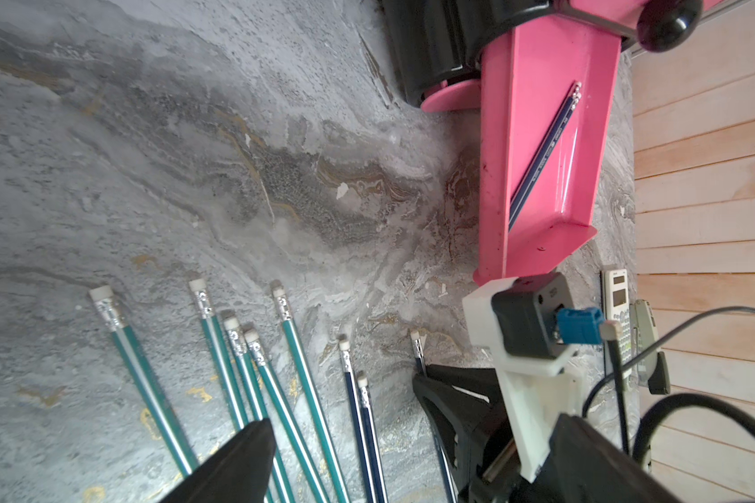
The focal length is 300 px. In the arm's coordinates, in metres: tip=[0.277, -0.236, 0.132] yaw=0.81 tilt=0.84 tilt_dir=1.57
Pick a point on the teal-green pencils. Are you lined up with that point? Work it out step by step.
Teal-green pencils: pixel (143, 379)
Where the gripper would land if lowered straight down: (299, 359)
Offset right in the picture ≈ -0.071 m
Offset up in the picture ≈ 0.002 m
Picture right, in the arm's axes = (cos(yaw), sin(yaw)) = (cos(0.81), sin(0.81)) = (0.689, 0.724)
Picture up, in the arm's axes = (-sin(yaw), cos(yaw)) = (-0.724, 0.689)
Move = offset right * picture right + offset up * picture up = -0.071 * (0.689, 0.724) + 0.002 * (-0.724, 0.689) = (-0.050, -0.050) m
New position = tip + move = (0.277, -0.236) + (-0.050, -0.050) = (0.227, -0.286) m
Length of the move = sqrt((-0.050)^2 + (-0.050)^2) = 0.071 m
Lined up (within 0.02 m)? 0.071 >= 0.02, so no
